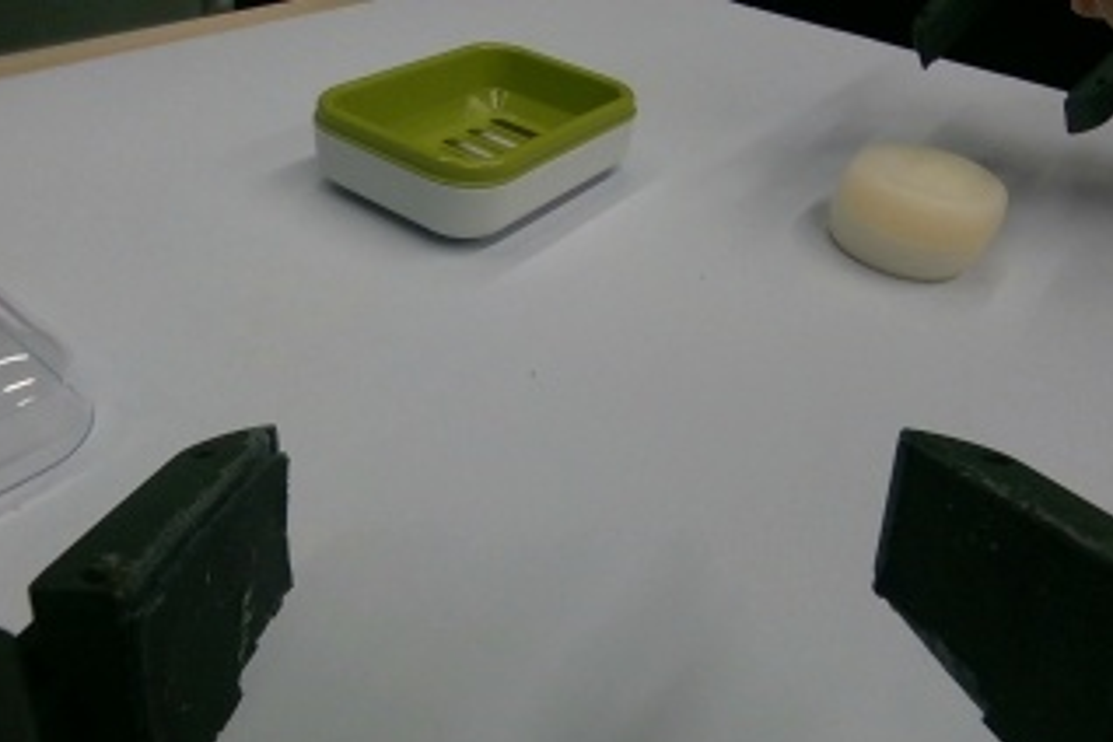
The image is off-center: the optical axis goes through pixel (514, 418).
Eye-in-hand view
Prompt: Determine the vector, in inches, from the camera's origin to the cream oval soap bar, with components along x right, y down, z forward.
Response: (6.3, -3.2, 11.8)

